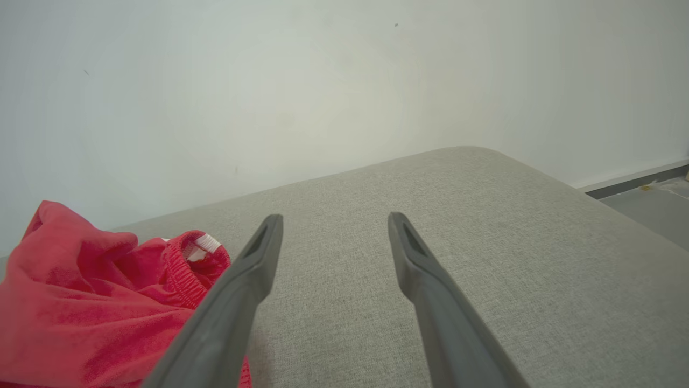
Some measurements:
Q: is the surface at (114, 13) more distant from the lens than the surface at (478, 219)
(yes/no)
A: yes
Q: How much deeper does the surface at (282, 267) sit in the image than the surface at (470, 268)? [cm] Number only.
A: 3.7
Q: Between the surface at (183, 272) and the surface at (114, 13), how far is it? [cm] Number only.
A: 50.9
